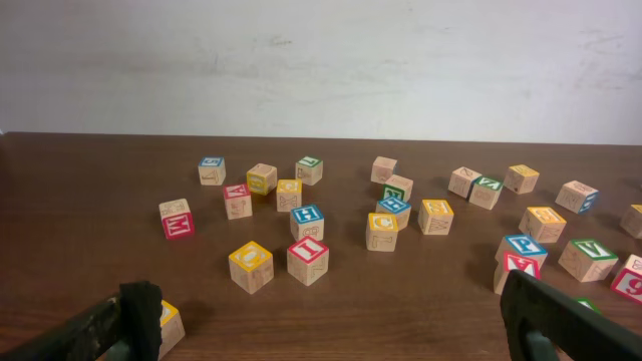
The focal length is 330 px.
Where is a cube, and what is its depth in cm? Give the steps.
Location: (587, 259)
Endpoints: (573, 276), (600, 242)
Size in the image = √((600 − 573)² + (276 − 242)²) = 43 px
Real size ≈ 4.5 cm
Distance from the camera = focal length × real size / size in the image = 330 × 4.5 / 43 = 34.5 cm
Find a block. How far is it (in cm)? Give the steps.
Location: (251, 259)
Endpoints: (234, 280), (269, 252)
Size in the image = √((269 − 234)² + (280 − 252)²) = 45 px
Real size ≈ 4.4 cm
Distance from the camera = focal length × real size / size in the image = 330 × 4.4 / 45 = 32.3 cm
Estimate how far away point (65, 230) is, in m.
0.376
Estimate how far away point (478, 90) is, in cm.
60.0
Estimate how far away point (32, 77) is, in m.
0.569
